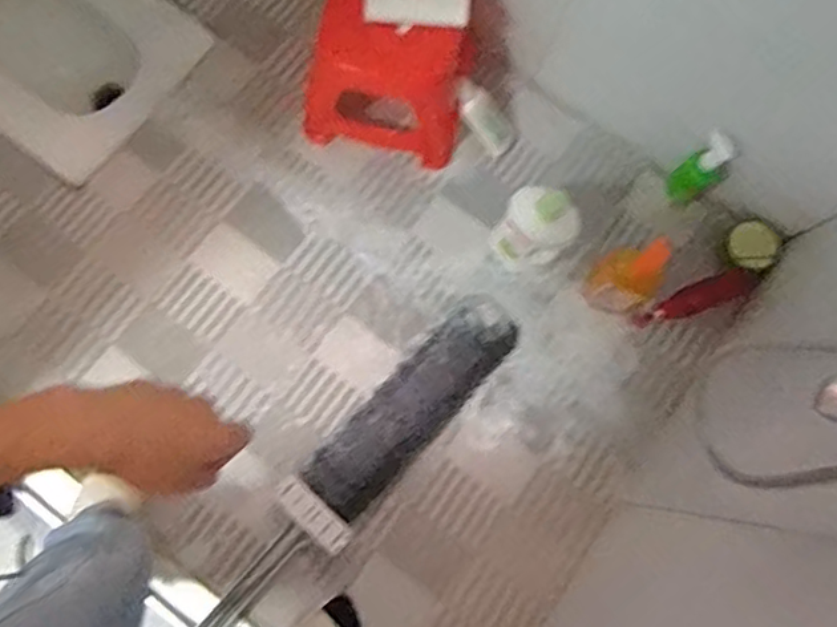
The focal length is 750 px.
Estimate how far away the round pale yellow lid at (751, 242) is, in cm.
140.7
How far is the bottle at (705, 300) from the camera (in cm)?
138.6
